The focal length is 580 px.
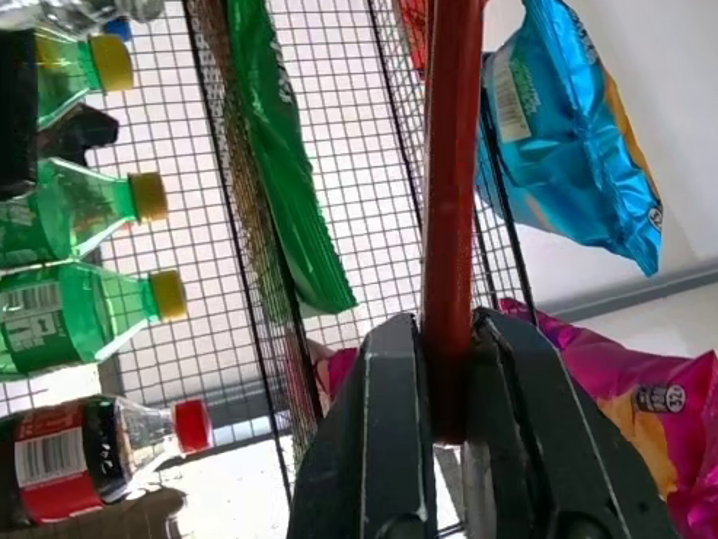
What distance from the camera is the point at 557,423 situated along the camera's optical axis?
0.221ft

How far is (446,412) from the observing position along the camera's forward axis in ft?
0.284

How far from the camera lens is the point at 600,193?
0.839 feet

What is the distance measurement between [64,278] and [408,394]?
0.294 meters

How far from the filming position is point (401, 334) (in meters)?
0.091

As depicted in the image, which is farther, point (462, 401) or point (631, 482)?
point (462, 401)

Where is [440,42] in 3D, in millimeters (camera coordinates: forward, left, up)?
(83, -12, 33)

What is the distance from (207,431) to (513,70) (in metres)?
0.251

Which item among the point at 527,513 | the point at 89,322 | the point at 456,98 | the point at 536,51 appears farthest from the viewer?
the point at 89,322

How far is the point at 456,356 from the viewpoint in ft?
0.281

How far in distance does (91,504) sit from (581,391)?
29.6cm

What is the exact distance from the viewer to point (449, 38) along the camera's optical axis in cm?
8.2

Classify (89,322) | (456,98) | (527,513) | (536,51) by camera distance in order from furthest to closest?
(89,322) > (536,51) > (456,98) > (527,513)

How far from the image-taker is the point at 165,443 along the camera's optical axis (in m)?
0.316

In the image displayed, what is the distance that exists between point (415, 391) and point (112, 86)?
0.318m

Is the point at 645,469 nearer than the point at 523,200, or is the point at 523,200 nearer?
the point at 645,469

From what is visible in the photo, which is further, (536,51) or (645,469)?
(536,51)

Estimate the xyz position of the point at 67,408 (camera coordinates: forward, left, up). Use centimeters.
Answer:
(30.4, 15.2, -7.3)

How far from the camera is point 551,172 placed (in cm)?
26.4

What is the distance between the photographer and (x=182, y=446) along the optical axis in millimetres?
319

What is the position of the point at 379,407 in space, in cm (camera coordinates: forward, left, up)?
(7.2, -0.3, -1.7)
